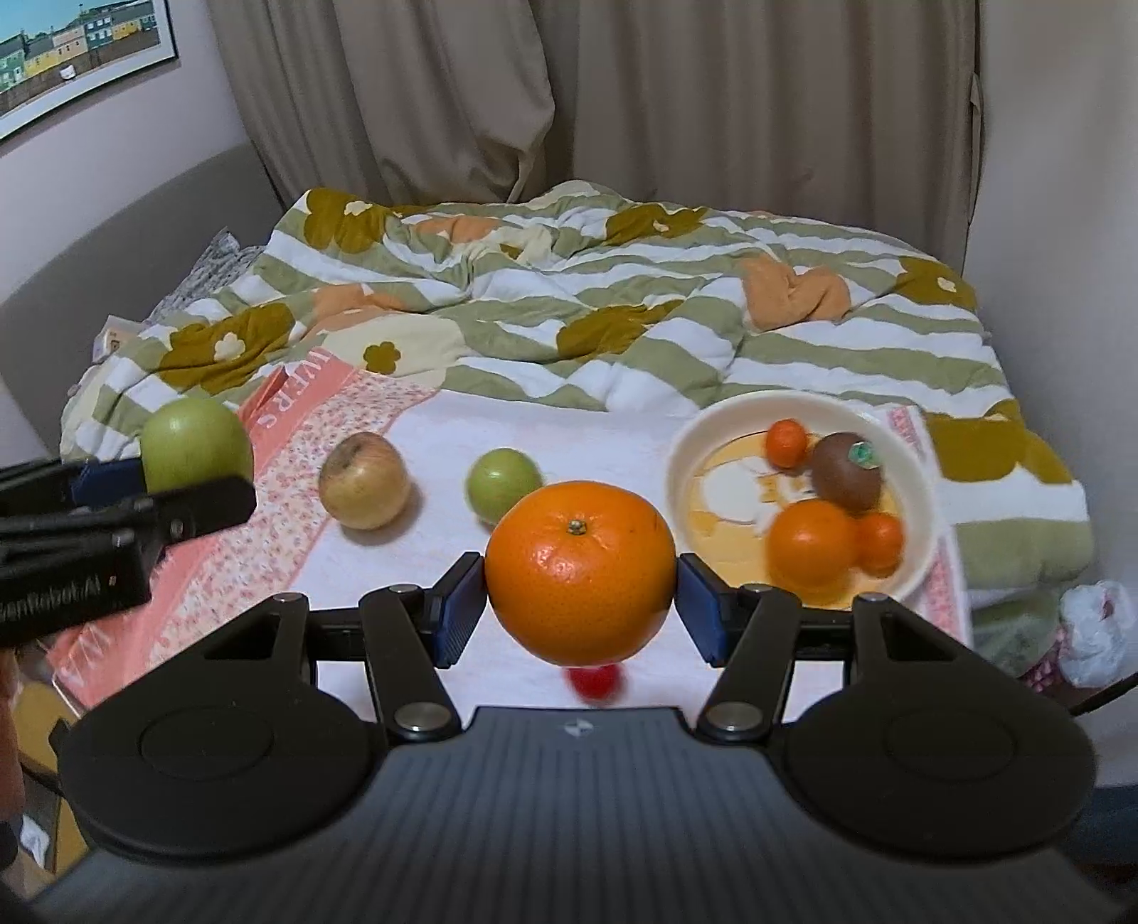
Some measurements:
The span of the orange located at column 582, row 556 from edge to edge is 5 centimetres.
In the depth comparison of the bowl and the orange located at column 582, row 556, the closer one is the orange.
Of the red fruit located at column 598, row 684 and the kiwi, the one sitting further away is the kiwi.
